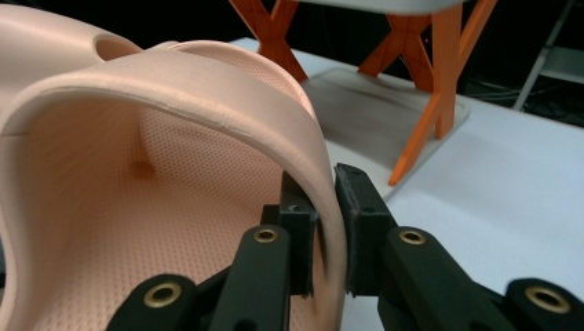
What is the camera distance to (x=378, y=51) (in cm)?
46.6

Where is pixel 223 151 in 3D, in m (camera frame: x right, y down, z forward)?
(-0.038, -0.008, 0.170)

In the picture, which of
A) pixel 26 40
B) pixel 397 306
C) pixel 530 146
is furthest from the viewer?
pixel 530 146

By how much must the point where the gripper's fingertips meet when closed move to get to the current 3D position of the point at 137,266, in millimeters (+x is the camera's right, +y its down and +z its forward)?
(-75, 37, 15)

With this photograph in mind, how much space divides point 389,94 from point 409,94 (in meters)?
0.030

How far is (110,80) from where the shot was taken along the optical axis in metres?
0.071

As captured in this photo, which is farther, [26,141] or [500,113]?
[500,113]

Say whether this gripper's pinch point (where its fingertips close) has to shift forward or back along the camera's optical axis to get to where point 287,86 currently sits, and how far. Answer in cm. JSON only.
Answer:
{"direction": "forward", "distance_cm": 5.6}

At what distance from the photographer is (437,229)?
0.256 metres

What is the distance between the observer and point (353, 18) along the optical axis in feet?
5.141

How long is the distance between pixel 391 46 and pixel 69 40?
15.78 inches

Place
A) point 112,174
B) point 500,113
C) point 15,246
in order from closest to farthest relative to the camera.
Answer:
1. point 15,246
2. point 112,174
3. point 500,113

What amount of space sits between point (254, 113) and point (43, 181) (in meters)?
0.073

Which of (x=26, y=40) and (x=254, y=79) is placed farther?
(x=26, y=40)

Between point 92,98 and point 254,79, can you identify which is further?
point 254,79

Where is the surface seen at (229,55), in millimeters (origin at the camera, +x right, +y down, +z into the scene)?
(-36, -63, 171)

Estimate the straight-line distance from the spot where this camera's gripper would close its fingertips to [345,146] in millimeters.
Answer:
234

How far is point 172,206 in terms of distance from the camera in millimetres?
164

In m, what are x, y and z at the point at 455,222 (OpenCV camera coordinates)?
(0.143, 0.050, 0.261)

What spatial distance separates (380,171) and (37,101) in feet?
0.900

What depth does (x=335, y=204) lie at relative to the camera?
0.081m

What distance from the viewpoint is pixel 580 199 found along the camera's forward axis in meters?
0.281

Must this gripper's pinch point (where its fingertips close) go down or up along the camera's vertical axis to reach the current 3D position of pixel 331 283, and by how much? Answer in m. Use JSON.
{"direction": "down", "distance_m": 0.026}

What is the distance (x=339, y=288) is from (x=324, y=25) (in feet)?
5.596

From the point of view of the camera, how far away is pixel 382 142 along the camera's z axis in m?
0.344

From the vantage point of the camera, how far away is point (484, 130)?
0.380 metres

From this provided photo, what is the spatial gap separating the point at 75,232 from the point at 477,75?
2441mm
